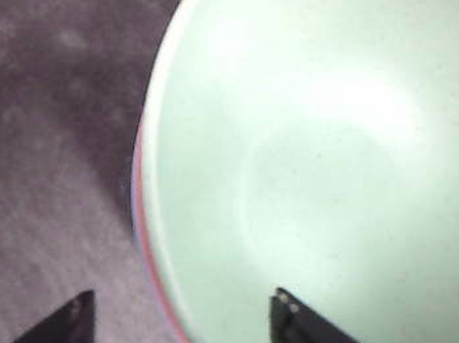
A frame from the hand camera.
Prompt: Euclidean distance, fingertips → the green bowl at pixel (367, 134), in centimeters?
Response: 13.1 centimetres.

